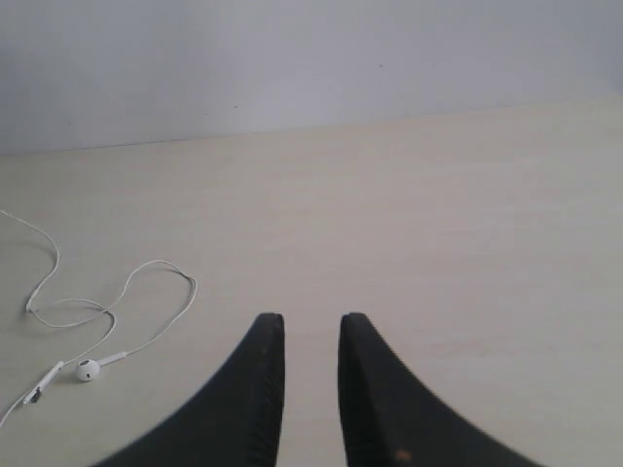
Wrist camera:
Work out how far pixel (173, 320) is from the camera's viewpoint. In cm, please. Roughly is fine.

40 centimetres

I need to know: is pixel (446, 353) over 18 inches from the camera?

no

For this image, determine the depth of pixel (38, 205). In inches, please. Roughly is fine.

23 inches

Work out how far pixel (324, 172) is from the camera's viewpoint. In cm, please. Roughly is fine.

58 centimetres

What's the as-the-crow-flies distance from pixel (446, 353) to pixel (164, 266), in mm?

267 millimetres

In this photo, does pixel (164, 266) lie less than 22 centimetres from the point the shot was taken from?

no

